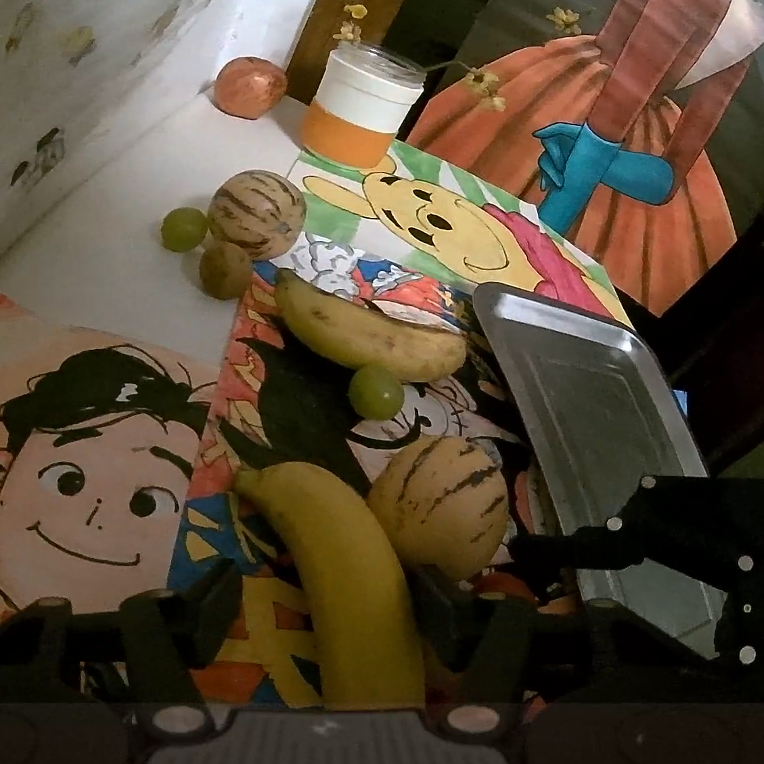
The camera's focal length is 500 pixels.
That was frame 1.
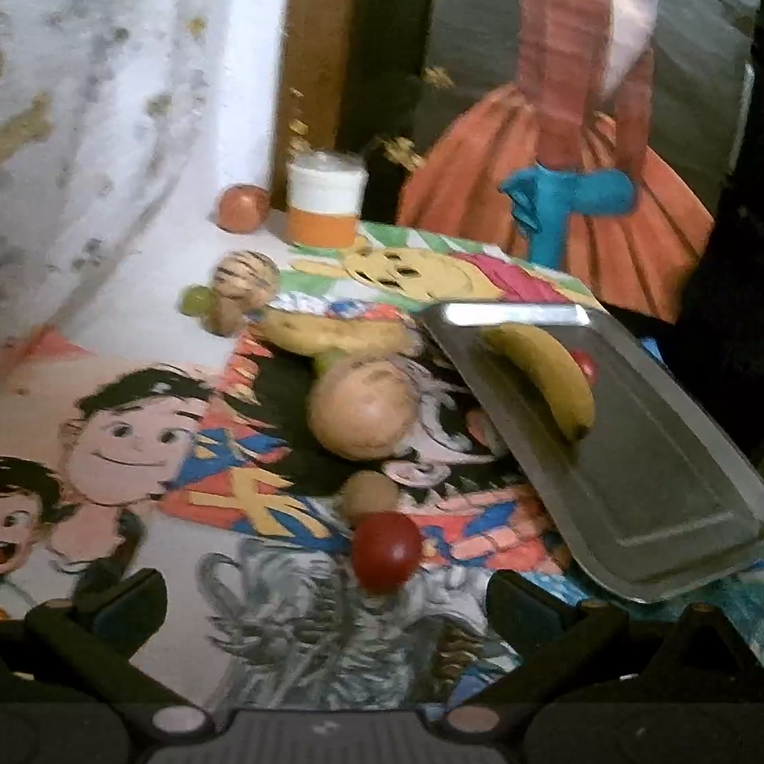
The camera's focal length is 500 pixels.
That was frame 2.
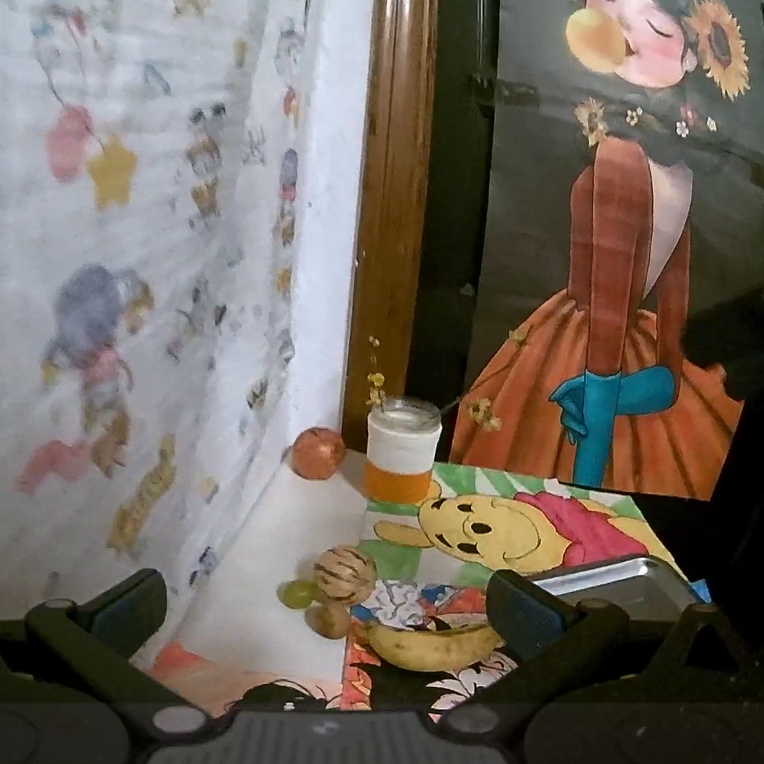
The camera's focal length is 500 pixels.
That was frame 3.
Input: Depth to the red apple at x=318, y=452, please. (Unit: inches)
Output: 22.6 inches
